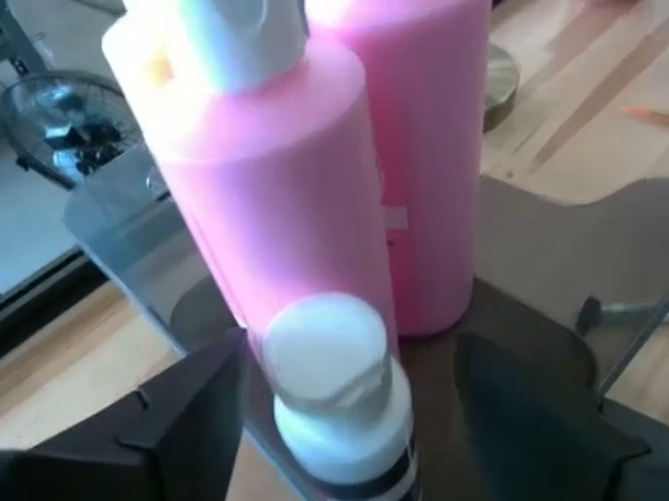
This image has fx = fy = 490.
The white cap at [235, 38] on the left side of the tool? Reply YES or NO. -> YES
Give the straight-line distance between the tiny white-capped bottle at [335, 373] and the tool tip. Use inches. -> 0.7
